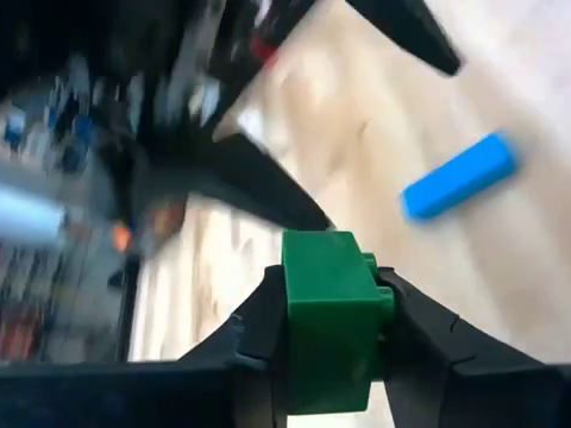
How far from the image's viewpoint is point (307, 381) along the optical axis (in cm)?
8.3

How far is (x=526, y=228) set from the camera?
0.215 m

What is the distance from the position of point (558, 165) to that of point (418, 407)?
20.4 centimetres

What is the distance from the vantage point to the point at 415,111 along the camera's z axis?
315mm

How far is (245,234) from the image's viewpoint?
1.540ft

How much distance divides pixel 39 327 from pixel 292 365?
412.2 centimetres

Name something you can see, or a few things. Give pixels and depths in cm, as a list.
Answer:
- green block [327, 315]: 7.9 cm

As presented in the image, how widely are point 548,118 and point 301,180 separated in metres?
0.238

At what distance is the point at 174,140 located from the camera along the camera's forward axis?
0.522 feet

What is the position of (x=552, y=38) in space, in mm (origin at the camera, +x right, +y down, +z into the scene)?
(172, -113, 240)

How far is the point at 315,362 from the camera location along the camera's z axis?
0.082m

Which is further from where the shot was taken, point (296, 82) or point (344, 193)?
point (296, 82)

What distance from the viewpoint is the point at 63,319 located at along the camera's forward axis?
356.1cm

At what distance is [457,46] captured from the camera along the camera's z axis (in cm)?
30.2

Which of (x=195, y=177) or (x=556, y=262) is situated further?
(x=556, y=262)

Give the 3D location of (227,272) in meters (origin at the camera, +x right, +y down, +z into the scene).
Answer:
(-0.070, 0.072, 0.474)

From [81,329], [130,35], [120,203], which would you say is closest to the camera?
[130,35]

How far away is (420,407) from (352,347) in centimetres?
1.8
